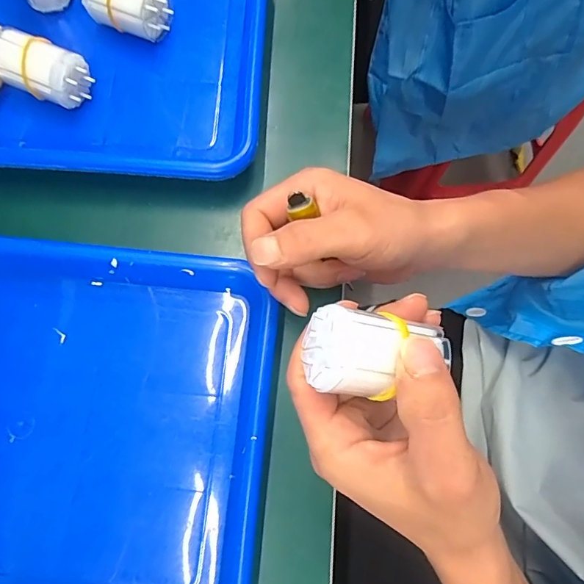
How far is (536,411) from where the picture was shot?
373 millimetres

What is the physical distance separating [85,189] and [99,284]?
0.082 meters

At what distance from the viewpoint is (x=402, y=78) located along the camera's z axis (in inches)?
25.73

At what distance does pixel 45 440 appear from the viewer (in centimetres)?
29.5

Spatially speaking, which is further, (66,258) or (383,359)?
(66,258)

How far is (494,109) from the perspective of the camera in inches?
27.83

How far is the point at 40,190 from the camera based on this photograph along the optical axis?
346mm

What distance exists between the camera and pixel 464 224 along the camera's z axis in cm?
28.1

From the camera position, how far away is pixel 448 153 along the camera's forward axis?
825 millimetres

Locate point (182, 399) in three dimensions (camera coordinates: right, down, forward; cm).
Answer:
(-7.7, 7.6, 30.5)

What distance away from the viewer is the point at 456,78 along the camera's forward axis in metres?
0.610

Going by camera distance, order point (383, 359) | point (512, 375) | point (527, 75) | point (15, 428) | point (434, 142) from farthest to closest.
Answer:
point (434, 142) → point (527, 75) → point (512, 375) → point (15, 428) → point (383, 359)

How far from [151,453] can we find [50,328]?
116 millimetres

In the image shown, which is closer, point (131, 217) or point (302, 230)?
point (302, 230)

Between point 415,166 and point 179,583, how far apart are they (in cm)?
76.2

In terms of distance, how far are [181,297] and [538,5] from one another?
56.9cm

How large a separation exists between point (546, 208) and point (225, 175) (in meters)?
0.240

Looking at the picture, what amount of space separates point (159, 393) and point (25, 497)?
0.353ft

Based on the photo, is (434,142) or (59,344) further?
(434,142)

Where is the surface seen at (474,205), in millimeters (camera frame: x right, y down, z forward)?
(120, -57, 288)

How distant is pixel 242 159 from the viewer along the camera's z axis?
32.4 cm

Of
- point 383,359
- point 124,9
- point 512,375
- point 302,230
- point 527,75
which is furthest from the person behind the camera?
point 527,75

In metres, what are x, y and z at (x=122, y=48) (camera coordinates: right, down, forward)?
(-0.140, -0.200, 0.364)
